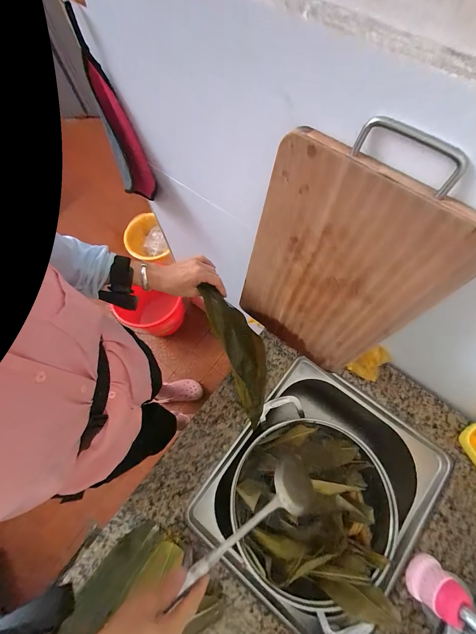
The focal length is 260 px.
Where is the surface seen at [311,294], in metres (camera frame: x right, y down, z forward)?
(0.127, -0.036, 0.449)

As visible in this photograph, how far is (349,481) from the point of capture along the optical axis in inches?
21.70

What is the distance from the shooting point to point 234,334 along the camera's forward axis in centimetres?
50.4

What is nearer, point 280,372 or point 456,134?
point 456,134

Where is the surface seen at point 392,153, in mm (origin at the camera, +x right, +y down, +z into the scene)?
(153, -161, 265)

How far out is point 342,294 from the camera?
40.8cm

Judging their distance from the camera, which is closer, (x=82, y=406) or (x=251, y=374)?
(x=82, y=406)

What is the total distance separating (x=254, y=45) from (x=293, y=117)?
0.11 m

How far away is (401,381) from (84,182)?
186.0 cm

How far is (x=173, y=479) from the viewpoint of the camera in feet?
1.64

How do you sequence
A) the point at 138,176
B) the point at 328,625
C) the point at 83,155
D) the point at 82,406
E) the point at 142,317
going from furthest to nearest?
the point at 83,155 > the point at 142,317 > the point at 138,176 > the point at 328,625 > the point at 82,406

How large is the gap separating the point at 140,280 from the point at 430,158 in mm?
424

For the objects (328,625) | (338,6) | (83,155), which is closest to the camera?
(338,6)

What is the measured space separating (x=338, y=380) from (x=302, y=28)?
21.62 inches

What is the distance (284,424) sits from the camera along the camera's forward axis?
53.7 centimetres

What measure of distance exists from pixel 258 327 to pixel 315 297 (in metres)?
0.19

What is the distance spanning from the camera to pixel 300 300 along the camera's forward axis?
18.64 inches

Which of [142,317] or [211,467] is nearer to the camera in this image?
[211,467]

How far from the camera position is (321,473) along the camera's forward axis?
0.57m

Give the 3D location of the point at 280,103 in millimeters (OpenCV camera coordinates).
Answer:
(60, -308, 386)

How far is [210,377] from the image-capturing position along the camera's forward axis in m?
1.38

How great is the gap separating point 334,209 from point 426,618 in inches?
26.73

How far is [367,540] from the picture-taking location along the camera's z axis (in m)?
0.48
